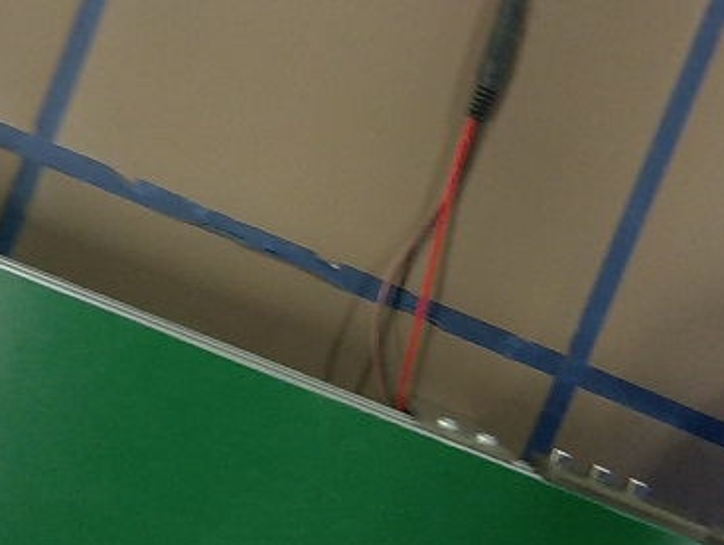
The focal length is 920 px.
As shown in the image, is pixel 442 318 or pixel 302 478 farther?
pixel 442 318

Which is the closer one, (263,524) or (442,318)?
(263,524)

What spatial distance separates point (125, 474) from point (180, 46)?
0.568 ft

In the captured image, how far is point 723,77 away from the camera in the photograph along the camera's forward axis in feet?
1.277

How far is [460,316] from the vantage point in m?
0.385

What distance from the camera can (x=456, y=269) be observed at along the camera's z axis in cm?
38.4

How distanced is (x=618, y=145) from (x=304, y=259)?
136mm

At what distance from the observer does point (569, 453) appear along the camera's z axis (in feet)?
1.280

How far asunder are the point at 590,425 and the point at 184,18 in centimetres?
23.6

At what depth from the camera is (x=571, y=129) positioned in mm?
385

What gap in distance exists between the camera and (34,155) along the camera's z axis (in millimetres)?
368

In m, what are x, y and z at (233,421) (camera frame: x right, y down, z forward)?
(-0.044, 0.051, 0.309)

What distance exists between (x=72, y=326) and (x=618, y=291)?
0.221 metres

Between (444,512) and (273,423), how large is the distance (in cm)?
6.7

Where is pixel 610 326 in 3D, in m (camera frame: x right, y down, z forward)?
(0.102, 0.023, 0.390)

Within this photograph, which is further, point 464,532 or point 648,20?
point 648,20

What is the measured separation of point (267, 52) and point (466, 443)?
0.571ft

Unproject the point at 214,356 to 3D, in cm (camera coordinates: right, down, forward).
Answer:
(-5.0, 2.8, 30.8)

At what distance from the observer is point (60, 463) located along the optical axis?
1.000 ft

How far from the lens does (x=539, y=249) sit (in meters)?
0.386

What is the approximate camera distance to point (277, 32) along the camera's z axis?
1.226ft
